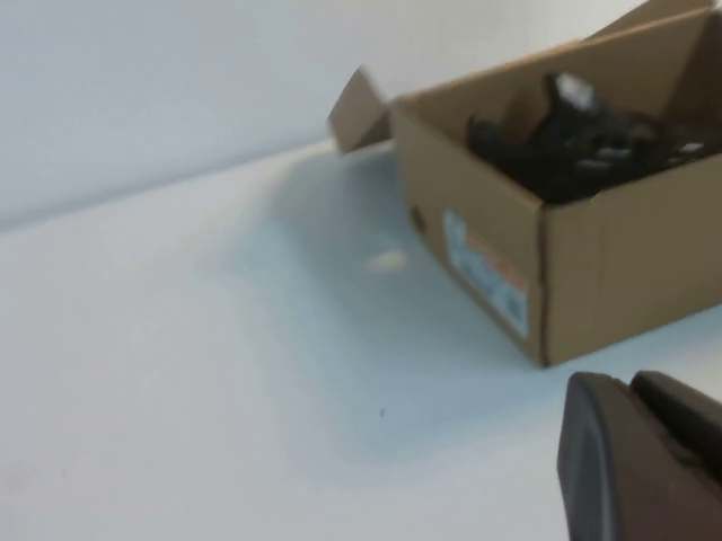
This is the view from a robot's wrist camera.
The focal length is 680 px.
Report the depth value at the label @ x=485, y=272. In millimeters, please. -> 461 millimeters from the camera.
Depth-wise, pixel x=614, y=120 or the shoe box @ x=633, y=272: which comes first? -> The shoe box @ x=633, y=272.
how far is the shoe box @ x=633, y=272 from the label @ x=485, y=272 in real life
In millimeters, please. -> Estimated: 94 millimeters.
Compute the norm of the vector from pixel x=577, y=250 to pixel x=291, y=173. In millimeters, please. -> About 425 millimeters, straight-line.
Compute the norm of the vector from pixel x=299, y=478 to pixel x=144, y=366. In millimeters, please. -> Just about 173 millimeters.
